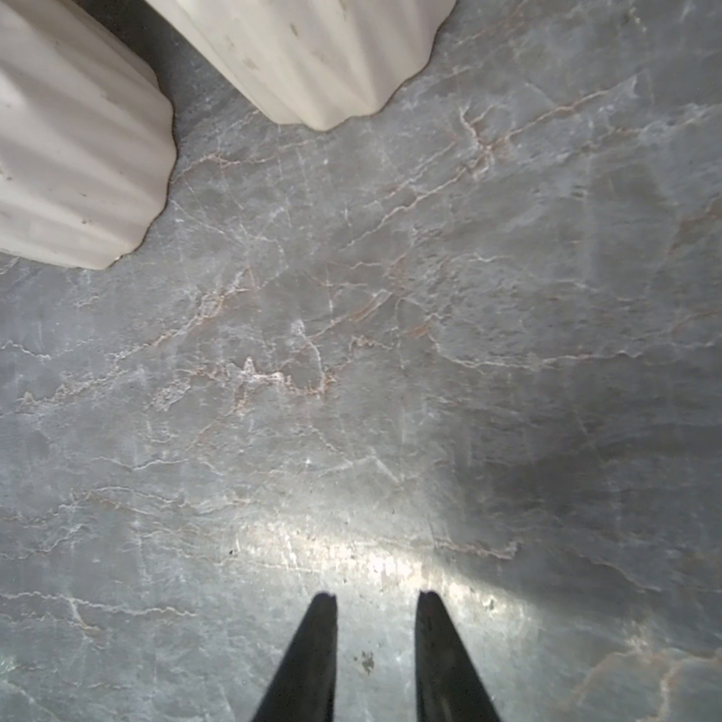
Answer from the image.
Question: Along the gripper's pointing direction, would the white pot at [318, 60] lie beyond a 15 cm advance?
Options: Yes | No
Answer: No

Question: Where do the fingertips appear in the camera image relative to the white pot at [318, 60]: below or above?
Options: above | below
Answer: below

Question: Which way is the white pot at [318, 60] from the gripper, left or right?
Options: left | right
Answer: left

